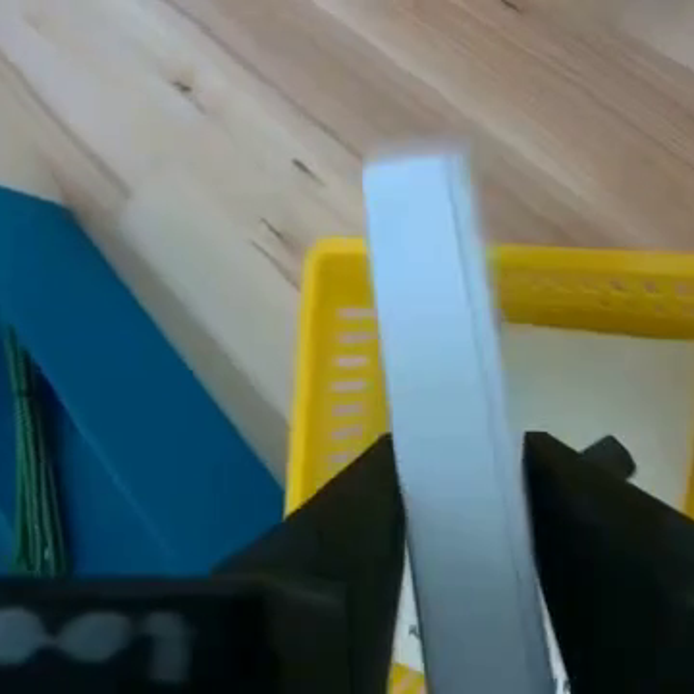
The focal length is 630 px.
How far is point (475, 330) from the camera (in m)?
0.08
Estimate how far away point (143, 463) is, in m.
0.20
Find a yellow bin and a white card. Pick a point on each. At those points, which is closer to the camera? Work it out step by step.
Yellow bin: pixel (640, 311), depth ~ 15.1 cm
White card: pixel (438, 407), depth ~ 8.3 cm
Compare the depths: 8.3 < 15.1
Closer: white card
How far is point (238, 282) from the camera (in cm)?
25.3
